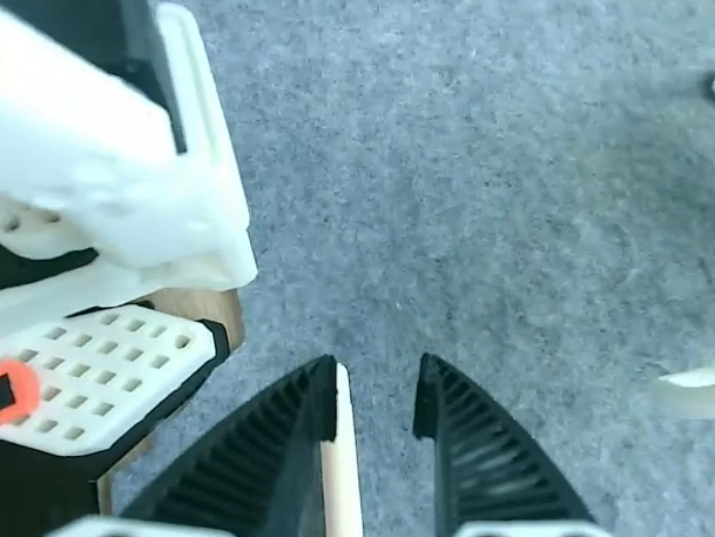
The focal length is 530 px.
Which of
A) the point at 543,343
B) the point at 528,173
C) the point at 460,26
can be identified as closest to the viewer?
the point at 543,343

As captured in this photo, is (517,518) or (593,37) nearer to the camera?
(517,518)

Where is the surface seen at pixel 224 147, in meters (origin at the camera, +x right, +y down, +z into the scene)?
(-0.029, -0.027, 0.118)

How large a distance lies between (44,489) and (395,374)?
121 mm

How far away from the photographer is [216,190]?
0.115 metres

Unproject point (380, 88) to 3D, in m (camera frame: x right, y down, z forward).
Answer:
(0.011, -0.082, 0.242)

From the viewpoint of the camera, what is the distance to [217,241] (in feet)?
0.441

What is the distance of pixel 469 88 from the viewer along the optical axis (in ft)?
0.804

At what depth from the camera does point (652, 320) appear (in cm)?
21.0

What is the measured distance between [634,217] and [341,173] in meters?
0.129

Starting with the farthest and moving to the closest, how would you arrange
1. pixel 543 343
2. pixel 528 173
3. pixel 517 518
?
pixel 528 173
pixel 543 343
pixel 517 518

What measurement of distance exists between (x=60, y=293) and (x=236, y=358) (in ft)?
0.206

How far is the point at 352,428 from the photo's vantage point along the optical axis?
0.189 metres

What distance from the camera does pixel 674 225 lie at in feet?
0.745

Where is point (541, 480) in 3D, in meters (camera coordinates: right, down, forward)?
(0.030, 0.035, 0.086)

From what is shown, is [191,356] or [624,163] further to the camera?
[624,163]

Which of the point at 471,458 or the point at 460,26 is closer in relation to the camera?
the point at 471,458

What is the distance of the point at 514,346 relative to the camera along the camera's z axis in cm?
20.3

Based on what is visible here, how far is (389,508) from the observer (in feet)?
0.596

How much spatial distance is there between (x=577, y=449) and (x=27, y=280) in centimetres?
18.8

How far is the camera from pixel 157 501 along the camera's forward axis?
8.1 cm

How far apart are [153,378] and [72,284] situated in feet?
0.129
